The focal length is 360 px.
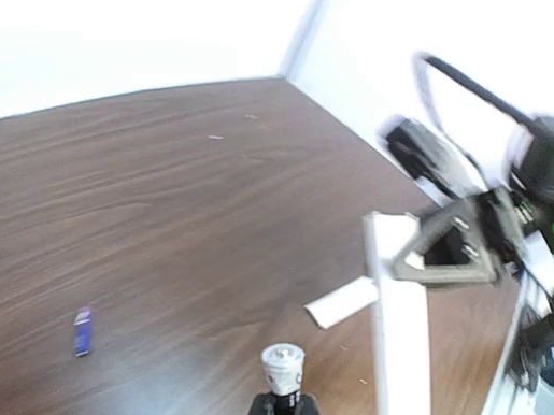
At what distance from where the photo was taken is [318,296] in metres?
0.398

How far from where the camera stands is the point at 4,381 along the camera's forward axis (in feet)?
0.688

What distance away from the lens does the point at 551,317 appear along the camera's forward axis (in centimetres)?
41.5

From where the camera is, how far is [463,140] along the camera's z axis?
25.57 inches

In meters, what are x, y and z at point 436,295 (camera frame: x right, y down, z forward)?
(0.228, 0.124, 0.473)

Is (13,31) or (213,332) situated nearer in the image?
(213,332)

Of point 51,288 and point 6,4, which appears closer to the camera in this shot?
point 51,288

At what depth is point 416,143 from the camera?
26.2 cm

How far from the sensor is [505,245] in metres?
0.224

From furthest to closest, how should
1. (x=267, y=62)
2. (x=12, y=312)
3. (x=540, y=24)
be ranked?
(x=267, y=62) → (x=540, y=24) → (x=12, y=312)

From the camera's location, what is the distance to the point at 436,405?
1.109 feet

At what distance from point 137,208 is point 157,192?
0.037 m

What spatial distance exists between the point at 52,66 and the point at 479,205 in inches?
22.53

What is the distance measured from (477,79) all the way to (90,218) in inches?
26.84

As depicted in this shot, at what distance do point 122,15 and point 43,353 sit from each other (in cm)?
48.7

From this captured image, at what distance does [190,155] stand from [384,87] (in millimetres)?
463

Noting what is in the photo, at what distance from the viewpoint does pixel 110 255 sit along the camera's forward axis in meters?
0.336

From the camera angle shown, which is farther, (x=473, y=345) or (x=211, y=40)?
(x=211, y=40)

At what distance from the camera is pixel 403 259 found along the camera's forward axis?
0.746 ft

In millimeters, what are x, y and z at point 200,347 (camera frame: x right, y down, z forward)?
(-69, 126, 304)

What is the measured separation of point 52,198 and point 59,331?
0.532 ft

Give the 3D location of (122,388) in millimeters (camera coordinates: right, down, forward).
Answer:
(-126, 145, 250)

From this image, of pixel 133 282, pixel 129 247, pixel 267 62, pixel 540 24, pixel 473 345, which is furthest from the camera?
pixel 267 62
